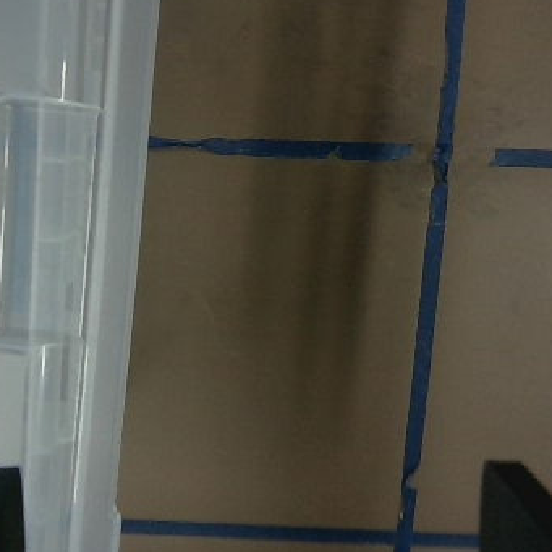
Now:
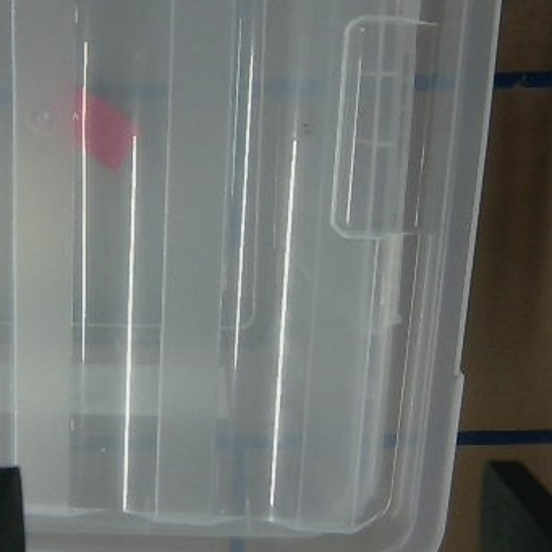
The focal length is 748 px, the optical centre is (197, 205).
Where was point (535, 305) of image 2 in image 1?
[347, 394]
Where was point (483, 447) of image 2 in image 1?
[289, 544]
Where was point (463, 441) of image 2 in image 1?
[268, 535]
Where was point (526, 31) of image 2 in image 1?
[342, 98]
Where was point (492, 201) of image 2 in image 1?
[303, 280]
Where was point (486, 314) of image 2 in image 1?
[294, 401]
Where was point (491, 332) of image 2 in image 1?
[299, 421]
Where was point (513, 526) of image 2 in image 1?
on the gripper
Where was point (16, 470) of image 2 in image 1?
on the gripper
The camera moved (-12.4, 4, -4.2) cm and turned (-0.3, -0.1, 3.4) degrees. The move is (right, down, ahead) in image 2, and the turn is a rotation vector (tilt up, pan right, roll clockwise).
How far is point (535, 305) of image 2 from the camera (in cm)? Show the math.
Match in image 1: (347, 394)
Lens distortion: small
Corrected for the turn = (347, 394) rotated by (0.3, 0.1, -3.4) degrees = (359, 381)
Parallax in x = 359 − 535 = -176 px
Pixels from centre = 359 − 197 = 162 px
Depth = (focal length × move right − pixels from centre × move ahead) ÷ parallax = (748 × (-12.4) − 162 × (-4.2)) ÷ (-176) = (-9275.2 − (-680.4)) ÷ (-176) = -8594.8 ÷ (-176) = 48.8 cm
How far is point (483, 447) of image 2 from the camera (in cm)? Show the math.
Match in image 1: (289, 544)
Lens distortion: small
Corrected for the turn = (289, 544) rotated by (0.3, 0.1, -3.4) degrees = (310, 533)
Parallax in x = 310 − 483 = -173 px
Pixels from centre = 310 − 197 = 113 px
Depth = (focal length × move right − pixels from centre × move ahead) ÷ parallax = (748 × (-12.4) − 113 × (-4.2)) ÷ (-173) = (-9275.2 − (-474.6)) ÷ (-173) = -8800.6 ÷ (-173) = 50.9 cm
